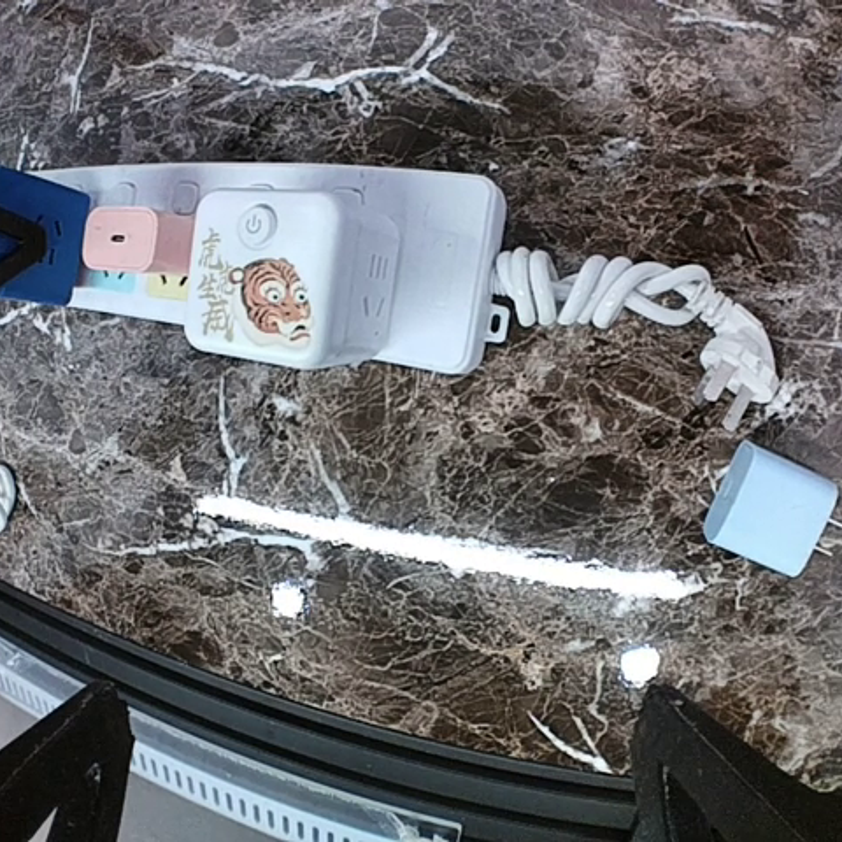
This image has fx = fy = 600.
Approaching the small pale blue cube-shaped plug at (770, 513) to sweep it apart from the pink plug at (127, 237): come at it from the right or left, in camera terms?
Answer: left
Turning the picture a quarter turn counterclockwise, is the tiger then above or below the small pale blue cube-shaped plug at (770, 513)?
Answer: below
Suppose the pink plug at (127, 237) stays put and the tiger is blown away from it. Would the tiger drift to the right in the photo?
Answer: yes
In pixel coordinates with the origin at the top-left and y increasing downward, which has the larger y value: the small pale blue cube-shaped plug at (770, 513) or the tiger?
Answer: the small pale blue cube-shaped plug
